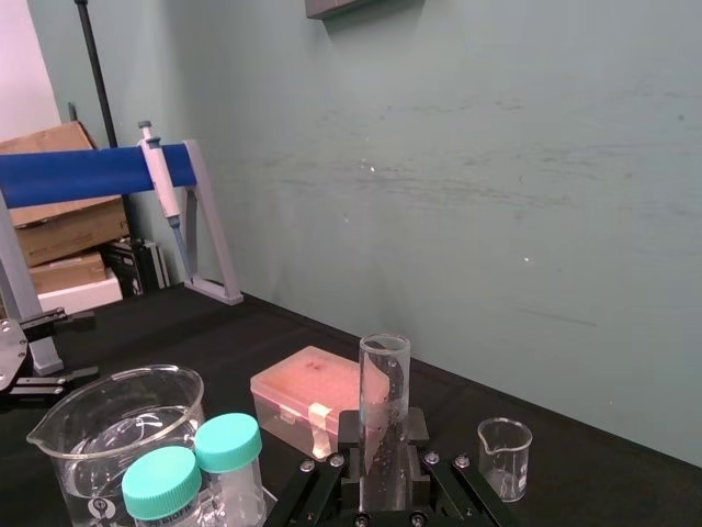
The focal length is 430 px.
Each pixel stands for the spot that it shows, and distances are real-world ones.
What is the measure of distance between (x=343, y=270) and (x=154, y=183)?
1.550ft

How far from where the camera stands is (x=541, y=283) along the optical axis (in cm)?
68.6

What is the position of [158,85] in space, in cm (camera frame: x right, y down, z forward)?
(-64.7, -61.0, 141.0)

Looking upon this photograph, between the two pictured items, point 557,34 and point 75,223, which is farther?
point 75,223

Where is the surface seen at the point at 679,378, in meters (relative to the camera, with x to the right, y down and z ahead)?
(0.442, 0.147, 0.583)

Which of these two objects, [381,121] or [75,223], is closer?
[381,121]

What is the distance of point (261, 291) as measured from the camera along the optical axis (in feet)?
4.290

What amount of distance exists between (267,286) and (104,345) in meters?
0.653

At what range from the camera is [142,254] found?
1.131 m

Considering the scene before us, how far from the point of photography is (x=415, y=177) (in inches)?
31.54

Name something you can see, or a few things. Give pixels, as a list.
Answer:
- glass [384,384]

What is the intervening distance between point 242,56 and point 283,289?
0.606 m

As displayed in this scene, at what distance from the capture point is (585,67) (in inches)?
22.19

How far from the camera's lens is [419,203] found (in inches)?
31.84

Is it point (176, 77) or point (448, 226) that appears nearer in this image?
point (448, 226)

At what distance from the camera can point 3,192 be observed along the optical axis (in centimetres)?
53.3

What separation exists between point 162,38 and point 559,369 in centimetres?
140.5

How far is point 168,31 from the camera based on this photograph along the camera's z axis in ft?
4.183
